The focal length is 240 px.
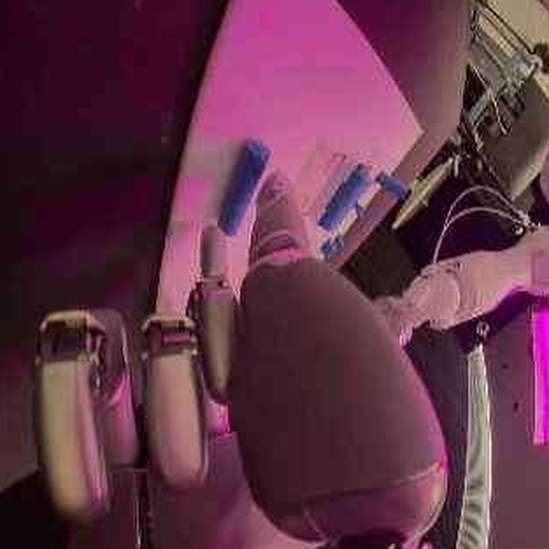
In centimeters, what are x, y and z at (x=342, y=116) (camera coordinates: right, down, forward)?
(5.2, -9.7, 16.2)

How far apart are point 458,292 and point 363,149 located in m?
0.335

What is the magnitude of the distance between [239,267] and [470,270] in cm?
46.3

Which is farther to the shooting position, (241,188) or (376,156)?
(376,156)

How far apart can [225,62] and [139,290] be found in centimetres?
12.9

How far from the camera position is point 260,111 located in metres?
0.112

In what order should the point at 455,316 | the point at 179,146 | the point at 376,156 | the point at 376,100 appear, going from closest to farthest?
1. the point at 179,146
2. the point at 376,100
3. the point at 376,156
4. the point at 455,316

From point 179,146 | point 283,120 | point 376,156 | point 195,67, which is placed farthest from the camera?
point 376,156

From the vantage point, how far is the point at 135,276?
13.8cm

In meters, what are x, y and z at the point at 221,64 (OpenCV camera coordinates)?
(-0.021, -0.069, 0.081)

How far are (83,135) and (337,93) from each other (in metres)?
0.146

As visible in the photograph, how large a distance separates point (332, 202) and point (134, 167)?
17.5 centimetres

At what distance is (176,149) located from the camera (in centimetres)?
10.0

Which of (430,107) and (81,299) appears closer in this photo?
(81,299)

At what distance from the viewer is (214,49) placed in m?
0.075

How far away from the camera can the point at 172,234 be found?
132 millimetres

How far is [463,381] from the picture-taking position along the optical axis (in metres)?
2.275

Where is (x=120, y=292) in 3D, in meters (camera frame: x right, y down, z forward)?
(-0.103, 0.008, 0.137)

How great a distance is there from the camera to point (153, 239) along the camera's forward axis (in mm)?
129

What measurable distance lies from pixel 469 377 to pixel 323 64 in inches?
137.10

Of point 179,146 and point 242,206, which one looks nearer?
point 179,146

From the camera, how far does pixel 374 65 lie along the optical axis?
139 millimetres

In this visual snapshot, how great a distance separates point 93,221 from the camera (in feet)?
0.301
